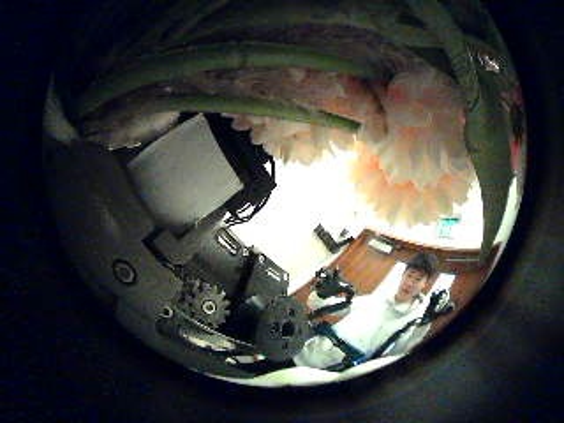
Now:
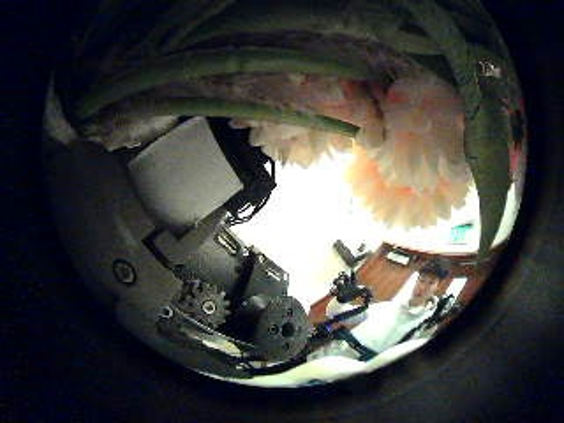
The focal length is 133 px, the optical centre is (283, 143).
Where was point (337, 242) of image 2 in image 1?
[318, 227]
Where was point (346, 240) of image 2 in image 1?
[327, 225]
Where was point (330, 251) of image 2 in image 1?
[311, 237]
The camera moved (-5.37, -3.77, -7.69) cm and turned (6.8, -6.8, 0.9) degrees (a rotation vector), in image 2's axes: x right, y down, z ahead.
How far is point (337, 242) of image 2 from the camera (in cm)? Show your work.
Match in image 1: (318, 227)
Lens distortion: too large to triangulate
Depth ≈ 110.3 cm
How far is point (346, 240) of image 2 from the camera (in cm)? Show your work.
Match in image 1: (327, 225)
Lens distortion: too large to triangulate
Depth ≈ 112.2 cm
